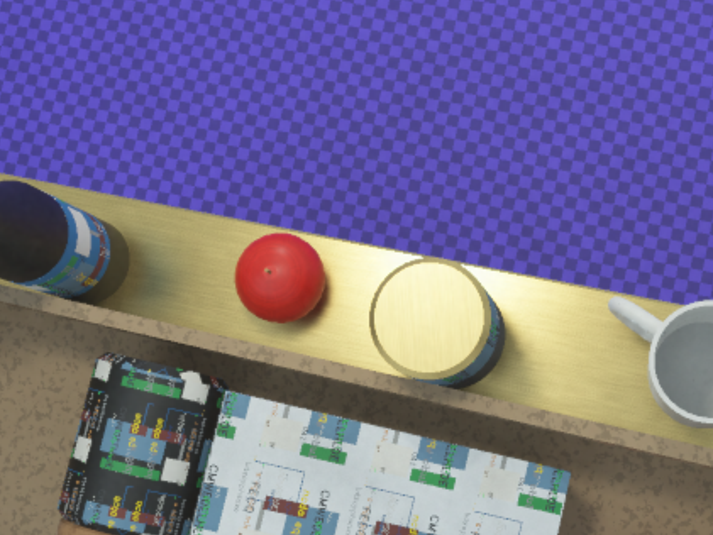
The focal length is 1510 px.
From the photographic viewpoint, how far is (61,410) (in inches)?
41.15

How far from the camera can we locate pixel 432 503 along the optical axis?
0.91 m

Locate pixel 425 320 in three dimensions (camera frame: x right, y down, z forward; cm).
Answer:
(4.2, 3.2, 90.0)

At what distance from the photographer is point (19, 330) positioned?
3.474 ft

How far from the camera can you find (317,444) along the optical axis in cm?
91.0

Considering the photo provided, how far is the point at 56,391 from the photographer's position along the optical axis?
1.05 m

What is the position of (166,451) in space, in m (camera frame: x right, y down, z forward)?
(-0.117, 0.114, 0.945)

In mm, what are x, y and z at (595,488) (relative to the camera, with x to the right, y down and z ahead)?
(155, 143, 973)

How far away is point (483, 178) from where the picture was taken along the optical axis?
1811 mm

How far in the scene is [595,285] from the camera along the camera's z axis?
176.9 cm

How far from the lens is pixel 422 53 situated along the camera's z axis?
184.7 centimetres

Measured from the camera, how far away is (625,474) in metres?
0.97
